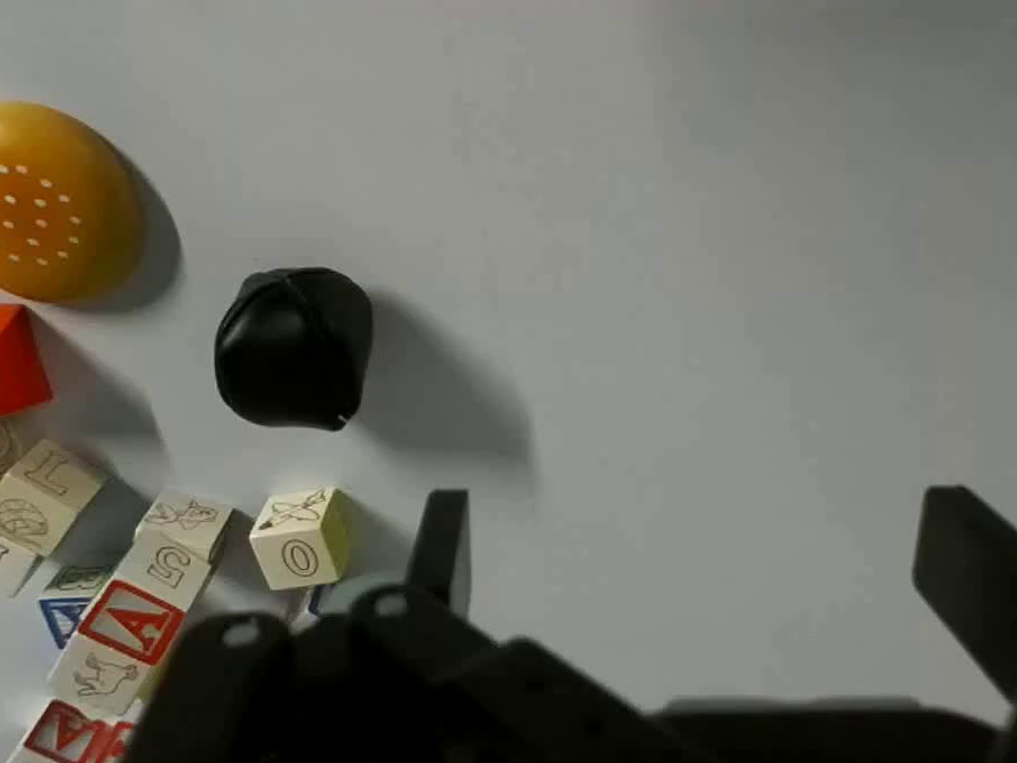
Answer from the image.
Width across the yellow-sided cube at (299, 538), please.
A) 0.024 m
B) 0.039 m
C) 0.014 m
B

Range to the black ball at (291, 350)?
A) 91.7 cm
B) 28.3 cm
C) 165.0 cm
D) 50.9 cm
B

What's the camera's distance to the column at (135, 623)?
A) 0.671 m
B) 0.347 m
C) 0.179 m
B

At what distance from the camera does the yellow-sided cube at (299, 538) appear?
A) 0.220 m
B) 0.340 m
B

